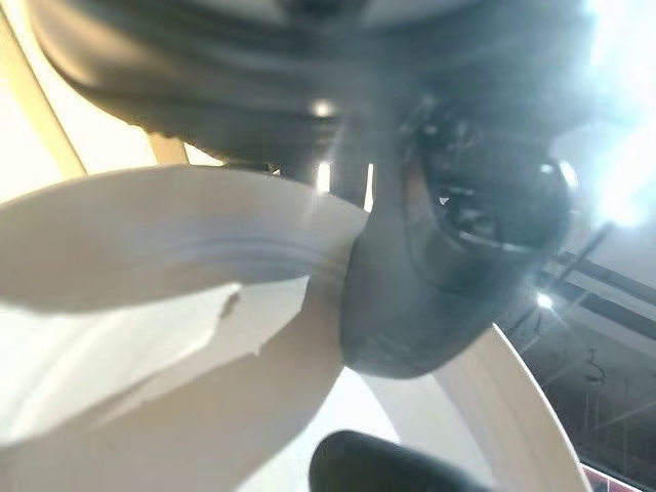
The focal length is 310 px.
The z-distance from the camera to point (326, 353) is 9.5 cm.
Point (89, 473) appears at a camera distance of 7.1 cm.
The distance from the camera to point (162, 425) comes out to 7.8 cm.
Of point (362, 318) and point (268, 354), the one farther from the camera is point (268, 354).
Point (168, 463) is at a depth of 8.0 cm.
